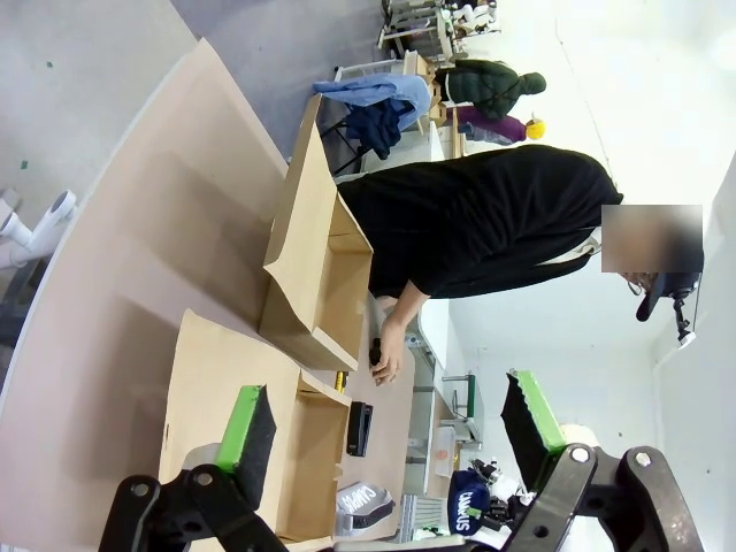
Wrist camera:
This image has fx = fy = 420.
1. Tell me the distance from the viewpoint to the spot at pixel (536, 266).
Around 1.004 m.
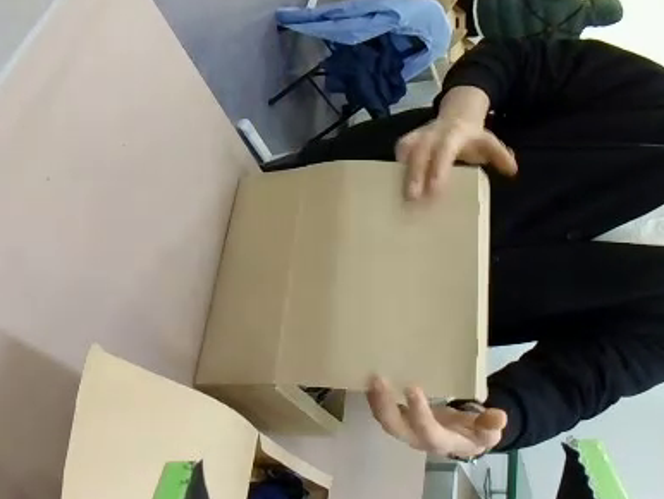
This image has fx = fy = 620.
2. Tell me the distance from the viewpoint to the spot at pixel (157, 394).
Around 0.400 m.
